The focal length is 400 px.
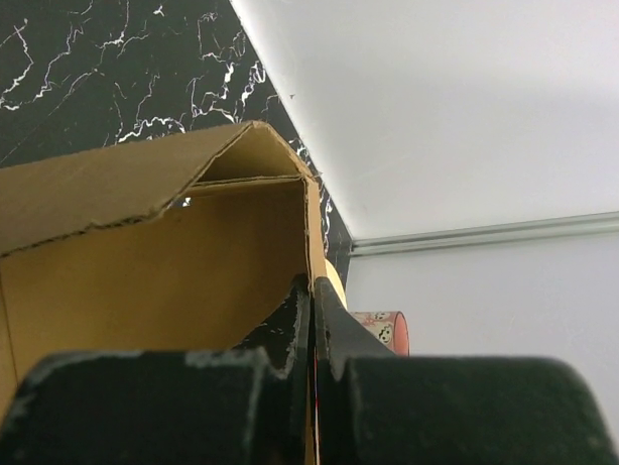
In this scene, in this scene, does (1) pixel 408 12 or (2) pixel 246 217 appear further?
(1) pixel 408 12

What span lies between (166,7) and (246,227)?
0.931 feet

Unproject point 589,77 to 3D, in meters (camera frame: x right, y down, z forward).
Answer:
(0.357, -0.198, 0.492)

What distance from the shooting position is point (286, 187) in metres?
0.180

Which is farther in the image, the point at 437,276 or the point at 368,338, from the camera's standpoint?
the point at 437,276

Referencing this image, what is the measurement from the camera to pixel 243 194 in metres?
0.190

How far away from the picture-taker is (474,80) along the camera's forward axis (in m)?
0.523

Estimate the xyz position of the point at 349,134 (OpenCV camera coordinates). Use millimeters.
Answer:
(64, -155, 628)

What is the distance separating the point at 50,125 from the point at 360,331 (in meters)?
0.254

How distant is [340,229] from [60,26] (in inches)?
20.76

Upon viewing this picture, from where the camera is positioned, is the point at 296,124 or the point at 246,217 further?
the point at 296,124

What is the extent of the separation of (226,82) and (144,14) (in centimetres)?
11.4

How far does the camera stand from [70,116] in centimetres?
26.4

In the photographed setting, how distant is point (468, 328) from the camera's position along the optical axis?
0.651 meters

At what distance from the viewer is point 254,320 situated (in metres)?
0.190

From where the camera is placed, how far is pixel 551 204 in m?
0.669

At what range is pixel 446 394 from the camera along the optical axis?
0.031 meters

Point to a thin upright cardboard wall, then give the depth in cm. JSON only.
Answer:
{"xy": [142, 260], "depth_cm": 20.3}
